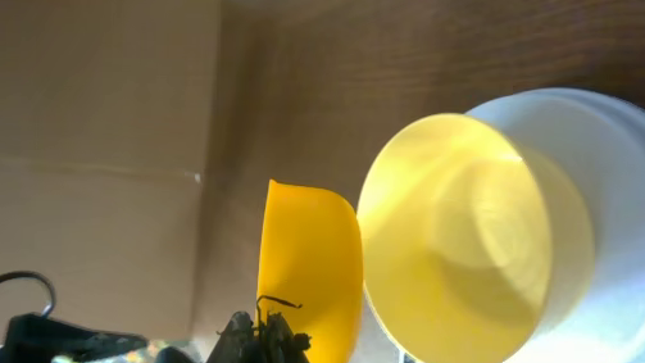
If someone blew on the bowl at (476,226) from the side facing the middle of the photo, which way would it drift in the image, right or left?
right
Which way does the bowl at (476,226) travel if it's shoved outward, away from the photo's middle, left or right?
right
